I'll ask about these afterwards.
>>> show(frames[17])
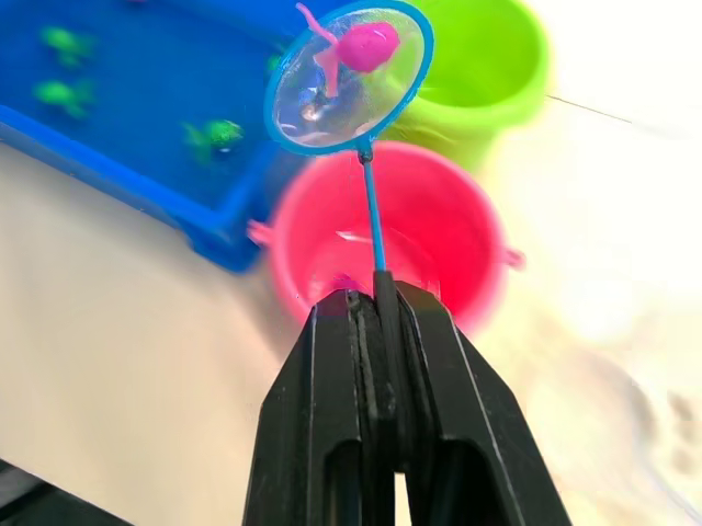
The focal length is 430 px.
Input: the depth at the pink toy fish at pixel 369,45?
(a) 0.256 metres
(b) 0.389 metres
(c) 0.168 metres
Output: c
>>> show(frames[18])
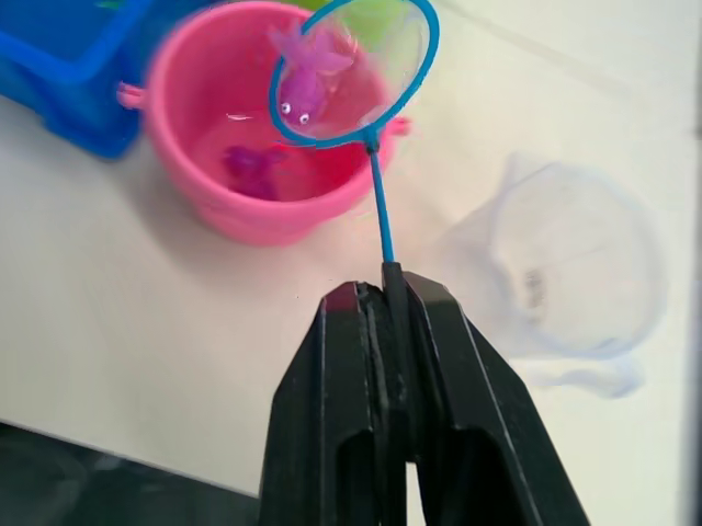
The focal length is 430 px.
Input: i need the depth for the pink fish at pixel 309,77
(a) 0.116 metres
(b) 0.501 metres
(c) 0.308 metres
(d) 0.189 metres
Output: d
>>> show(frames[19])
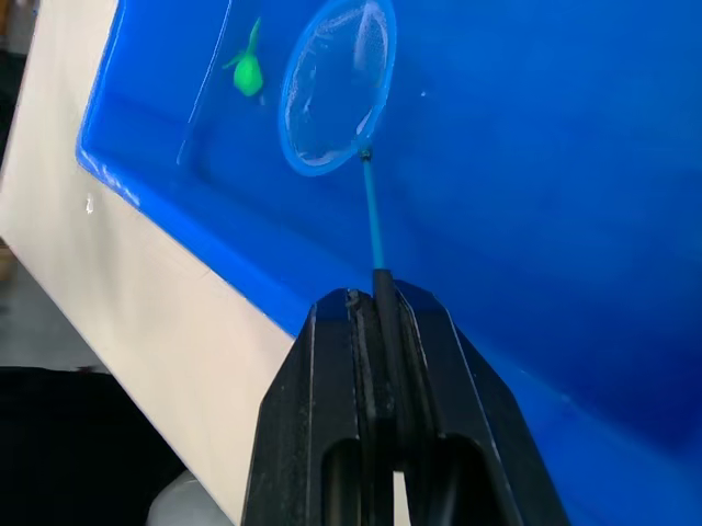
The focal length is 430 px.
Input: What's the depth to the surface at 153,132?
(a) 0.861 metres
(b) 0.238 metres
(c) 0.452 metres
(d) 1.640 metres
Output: b
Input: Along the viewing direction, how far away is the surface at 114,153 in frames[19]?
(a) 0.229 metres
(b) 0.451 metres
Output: a
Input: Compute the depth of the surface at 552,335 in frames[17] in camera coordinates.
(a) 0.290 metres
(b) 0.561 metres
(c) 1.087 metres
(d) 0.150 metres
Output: a
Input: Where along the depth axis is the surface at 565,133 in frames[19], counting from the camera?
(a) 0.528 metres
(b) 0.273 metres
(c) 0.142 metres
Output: c
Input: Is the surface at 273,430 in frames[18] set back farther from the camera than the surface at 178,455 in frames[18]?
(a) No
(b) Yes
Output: a
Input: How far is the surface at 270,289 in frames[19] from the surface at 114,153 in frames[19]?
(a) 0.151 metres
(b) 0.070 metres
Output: a
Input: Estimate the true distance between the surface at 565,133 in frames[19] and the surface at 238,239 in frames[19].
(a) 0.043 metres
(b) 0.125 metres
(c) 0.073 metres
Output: b
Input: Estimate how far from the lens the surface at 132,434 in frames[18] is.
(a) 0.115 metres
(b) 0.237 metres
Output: b
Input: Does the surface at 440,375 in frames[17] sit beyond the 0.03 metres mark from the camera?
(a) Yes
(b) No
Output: a
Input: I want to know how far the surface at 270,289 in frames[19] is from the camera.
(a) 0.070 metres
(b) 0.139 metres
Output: b
